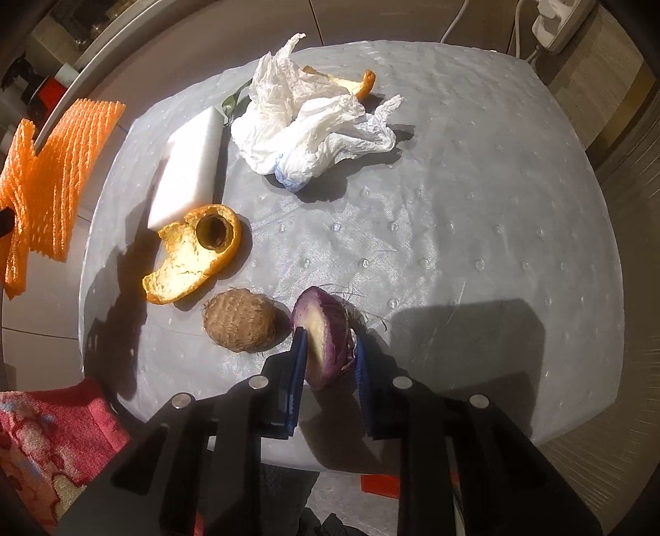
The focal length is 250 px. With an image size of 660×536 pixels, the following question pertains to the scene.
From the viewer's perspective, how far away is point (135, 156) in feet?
0.754

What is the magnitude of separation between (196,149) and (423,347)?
0.653 ft

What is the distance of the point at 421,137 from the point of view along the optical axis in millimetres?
150

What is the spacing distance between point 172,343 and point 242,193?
12.0cm

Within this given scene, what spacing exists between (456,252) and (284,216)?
105mm

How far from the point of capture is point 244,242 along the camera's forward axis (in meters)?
0.157

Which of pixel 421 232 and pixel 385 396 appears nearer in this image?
pixel 385 396

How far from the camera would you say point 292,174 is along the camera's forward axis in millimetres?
133

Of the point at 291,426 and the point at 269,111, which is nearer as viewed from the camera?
the point at 291,426

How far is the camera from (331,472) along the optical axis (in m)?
0.118

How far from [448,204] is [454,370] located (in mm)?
95

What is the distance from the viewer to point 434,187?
0.140 m

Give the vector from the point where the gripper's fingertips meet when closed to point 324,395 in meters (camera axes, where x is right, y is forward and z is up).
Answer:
(-0.004, -0.002, -0.031)

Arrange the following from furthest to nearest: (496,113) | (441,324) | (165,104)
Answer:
(165,104) > (496,113) > (441,324)

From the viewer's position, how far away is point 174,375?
0.147m

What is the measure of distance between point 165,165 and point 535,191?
0.946 ft

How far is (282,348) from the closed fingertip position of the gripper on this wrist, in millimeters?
29

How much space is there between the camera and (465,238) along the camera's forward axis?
0.428 ft

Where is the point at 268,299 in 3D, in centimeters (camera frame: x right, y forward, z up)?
(-3.5, 14.5, -1.6)

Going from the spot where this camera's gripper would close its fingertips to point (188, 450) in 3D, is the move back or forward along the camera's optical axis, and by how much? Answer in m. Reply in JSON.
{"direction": "back", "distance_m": 0.081}

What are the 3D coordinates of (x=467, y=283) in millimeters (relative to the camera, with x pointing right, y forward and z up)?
(76, 125, -7)

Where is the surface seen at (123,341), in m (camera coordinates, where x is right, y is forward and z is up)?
(-0.185, 0.165, -0.063)

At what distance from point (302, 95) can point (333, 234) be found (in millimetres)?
93

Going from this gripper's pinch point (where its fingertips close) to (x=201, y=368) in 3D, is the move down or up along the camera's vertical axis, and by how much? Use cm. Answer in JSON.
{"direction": "down", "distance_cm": 2.8}

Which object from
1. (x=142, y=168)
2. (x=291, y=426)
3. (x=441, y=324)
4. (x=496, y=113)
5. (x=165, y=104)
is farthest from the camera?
(x=165, y=104)

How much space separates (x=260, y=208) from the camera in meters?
0.161

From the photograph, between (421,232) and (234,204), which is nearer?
(421,232)
